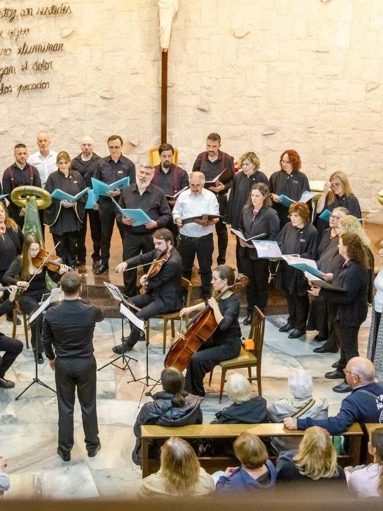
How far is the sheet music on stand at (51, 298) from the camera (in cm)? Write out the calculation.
Edges: (28, 320), (64, 293)
True size ≈ 35.9 cm
Apparent size = sqrt((64 - 28)^2 + (320 - 293)^2) = 45 px
Focal length ≈ 770 px
Depth = focal length * true size / apparent size = 770 * 35.9 / 45 = 614.3 cm
